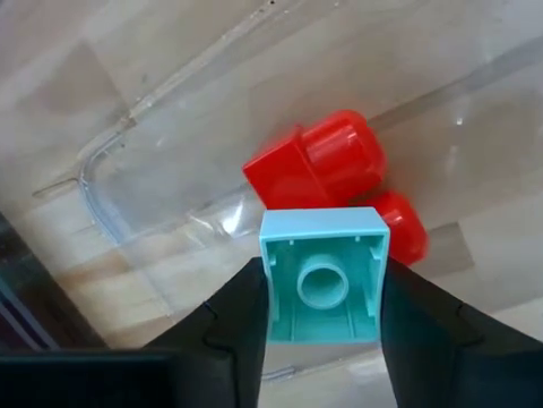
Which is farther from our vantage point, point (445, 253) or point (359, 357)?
point (359, 357)

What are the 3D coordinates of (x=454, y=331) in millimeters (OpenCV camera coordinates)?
(32, 22, 61)

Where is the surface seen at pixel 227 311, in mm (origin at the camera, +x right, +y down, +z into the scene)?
(-8, 21, 72)

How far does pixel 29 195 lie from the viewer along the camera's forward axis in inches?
7.33

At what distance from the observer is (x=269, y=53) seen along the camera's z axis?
5.12 inches

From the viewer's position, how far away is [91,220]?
0.599 feet

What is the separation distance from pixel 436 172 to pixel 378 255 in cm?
5.8

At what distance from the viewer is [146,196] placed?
168mm

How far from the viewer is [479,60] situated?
114 millimetres

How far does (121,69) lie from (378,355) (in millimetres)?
169

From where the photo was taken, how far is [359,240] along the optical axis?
0.310 feet

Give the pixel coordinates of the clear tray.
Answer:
[93, 187]

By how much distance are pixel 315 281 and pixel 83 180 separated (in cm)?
12.9

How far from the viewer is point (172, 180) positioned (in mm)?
162

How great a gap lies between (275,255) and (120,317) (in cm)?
14.9

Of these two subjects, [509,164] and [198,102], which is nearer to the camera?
[509,164]

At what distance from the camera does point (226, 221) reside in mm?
163

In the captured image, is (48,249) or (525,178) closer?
(525,178)
